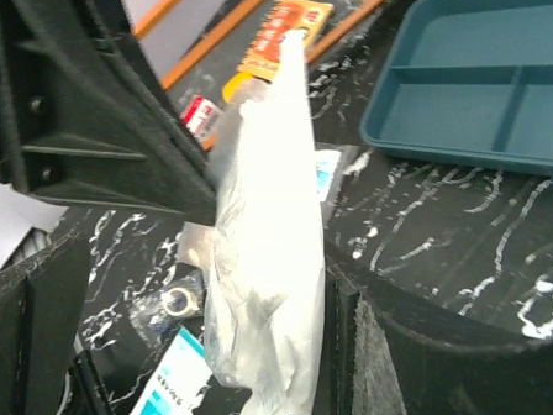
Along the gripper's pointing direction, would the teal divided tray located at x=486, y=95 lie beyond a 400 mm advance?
no
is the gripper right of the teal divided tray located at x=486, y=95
no
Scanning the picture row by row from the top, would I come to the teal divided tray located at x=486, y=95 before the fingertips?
Yes.
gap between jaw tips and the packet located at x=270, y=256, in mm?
Around 29 mm, I'd say.
